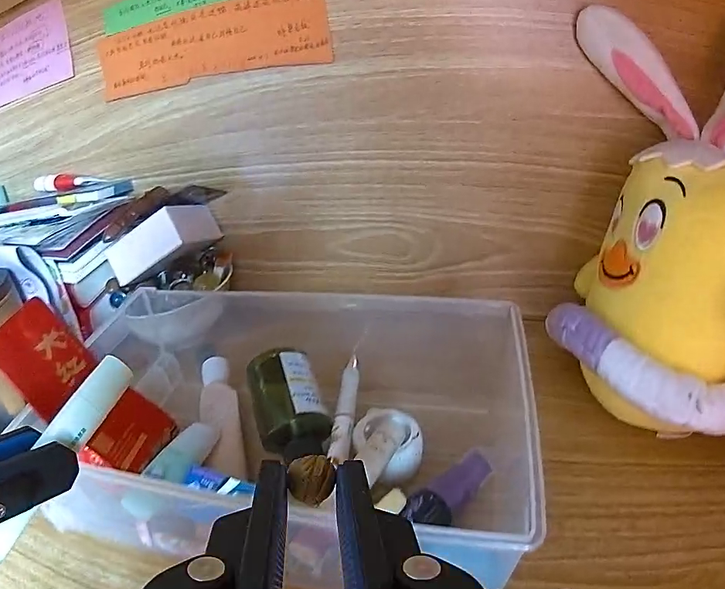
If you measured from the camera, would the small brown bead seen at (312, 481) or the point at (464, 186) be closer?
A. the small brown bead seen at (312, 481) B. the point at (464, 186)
A
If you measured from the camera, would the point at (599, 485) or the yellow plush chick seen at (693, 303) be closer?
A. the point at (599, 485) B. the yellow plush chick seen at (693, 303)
B
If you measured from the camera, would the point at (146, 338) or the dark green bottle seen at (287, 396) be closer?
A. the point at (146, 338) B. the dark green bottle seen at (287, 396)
B
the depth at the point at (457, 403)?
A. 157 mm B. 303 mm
B
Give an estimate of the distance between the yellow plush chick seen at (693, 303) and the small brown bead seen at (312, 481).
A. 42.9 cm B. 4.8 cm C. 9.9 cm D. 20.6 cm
D
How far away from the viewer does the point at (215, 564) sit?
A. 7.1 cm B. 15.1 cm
A
